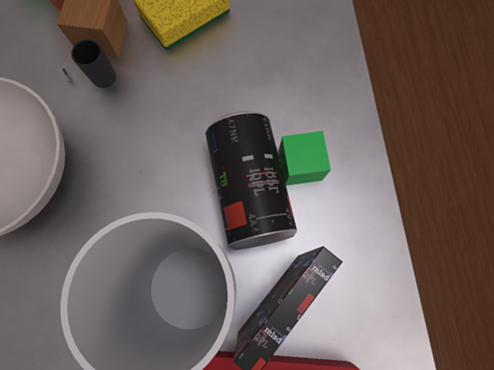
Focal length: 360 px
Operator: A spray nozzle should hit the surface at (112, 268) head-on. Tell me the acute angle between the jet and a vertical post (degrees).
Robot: 89
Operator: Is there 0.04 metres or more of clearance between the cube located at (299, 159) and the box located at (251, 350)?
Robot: Yes.
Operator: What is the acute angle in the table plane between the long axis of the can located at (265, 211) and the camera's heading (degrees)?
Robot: 13
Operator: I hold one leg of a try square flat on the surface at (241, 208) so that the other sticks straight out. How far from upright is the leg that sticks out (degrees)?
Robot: 25
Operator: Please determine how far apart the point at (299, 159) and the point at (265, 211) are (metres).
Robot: 0.07
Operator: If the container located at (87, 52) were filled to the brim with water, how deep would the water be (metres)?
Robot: 0.04
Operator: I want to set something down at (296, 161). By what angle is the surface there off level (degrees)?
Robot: 0
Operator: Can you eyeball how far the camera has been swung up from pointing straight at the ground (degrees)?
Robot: 14
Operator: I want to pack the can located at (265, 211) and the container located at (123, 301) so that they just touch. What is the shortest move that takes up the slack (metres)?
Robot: 0.01
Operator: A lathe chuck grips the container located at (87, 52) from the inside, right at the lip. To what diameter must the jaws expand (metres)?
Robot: 0.03
